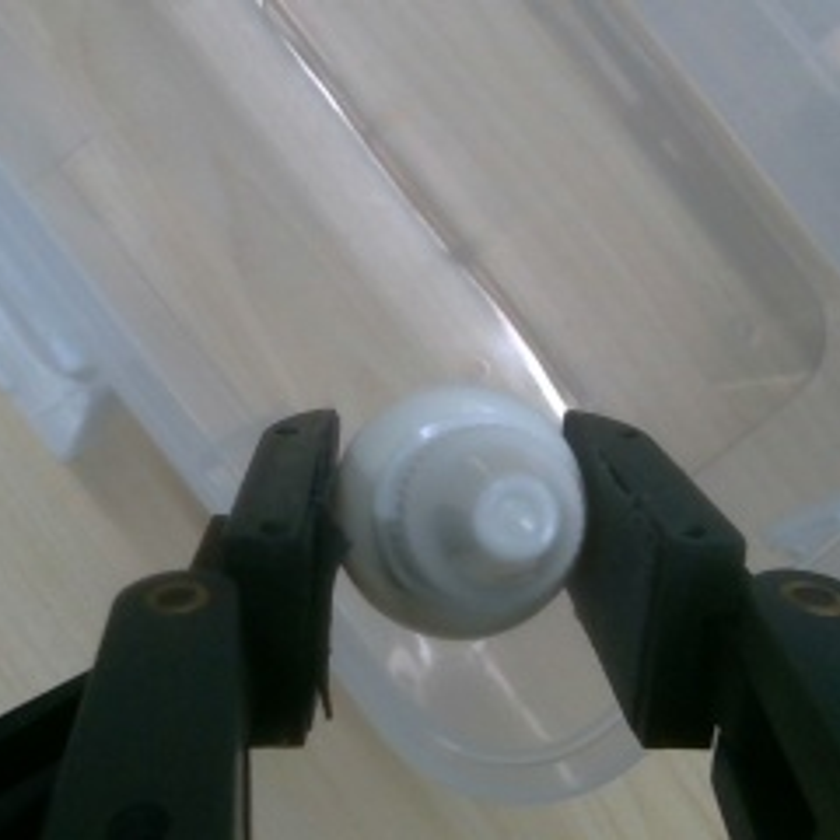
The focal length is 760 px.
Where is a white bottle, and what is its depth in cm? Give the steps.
Position in the image: (460, 512)
Endpoints: (462, 386), (462, 638)
Size in pixels = 638 - 386 = 252 px
Real size ≈ 2.8 cm
Distance from the camera = focal length × real size / size in pixels = 760 × 2.8 / 252 = 8.4 cm
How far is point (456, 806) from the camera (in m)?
0.251
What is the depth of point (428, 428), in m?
0.084
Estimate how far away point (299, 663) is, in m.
0.075
